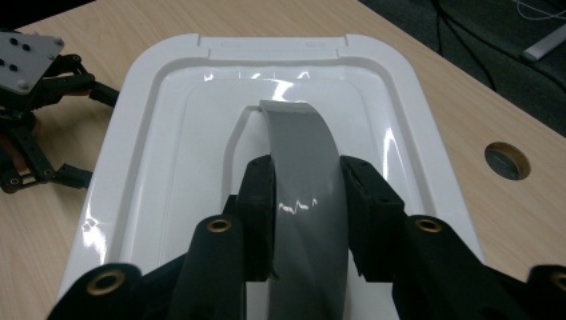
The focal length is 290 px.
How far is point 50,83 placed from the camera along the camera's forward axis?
269 millimetres

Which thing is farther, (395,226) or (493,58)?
(493,58)

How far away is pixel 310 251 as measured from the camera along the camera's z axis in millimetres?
78

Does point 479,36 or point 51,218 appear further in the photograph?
point 479,36

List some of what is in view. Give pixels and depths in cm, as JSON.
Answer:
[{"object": "grey arched plastic handle", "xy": [301, 142], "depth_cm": 9.3}, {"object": "glossy white rectangular plastic lid", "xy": [166, 134], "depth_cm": 15.0}]

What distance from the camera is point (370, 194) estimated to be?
7.5cm

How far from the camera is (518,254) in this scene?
272 mm

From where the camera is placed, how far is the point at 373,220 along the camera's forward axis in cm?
7.2

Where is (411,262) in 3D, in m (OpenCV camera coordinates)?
(0.028, 0.022, 0.062)

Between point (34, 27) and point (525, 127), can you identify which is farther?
point (34, 27)

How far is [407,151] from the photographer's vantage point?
15.0 cm

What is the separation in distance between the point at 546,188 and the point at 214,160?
35.8 cm

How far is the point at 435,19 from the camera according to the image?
1.454 metres

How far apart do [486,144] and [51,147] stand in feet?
1.600

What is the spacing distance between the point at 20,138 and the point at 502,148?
488mm

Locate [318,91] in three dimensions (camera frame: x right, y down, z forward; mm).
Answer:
(21, -40, 172)

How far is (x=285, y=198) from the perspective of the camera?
8.1cm
